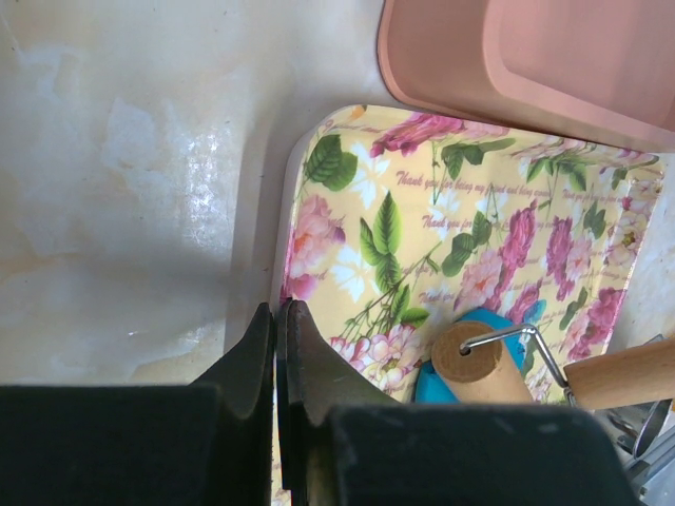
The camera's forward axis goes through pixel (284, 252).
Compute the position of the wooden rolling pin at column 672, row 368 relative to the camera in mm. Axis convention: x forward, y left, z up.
[188, -162, -48]
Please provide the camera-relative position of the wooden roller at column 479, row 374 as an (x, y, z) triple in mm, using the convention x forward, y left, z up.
[194, -84, -52]
